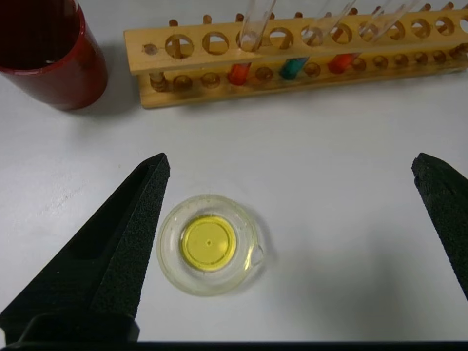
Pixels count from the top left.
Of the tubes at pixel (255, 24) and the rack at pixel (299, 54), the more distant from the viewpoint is the rack.
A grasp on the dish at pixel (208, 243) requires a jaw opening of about 101 millimeters.
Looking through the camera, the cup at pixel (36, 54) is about 282 millimeters away.
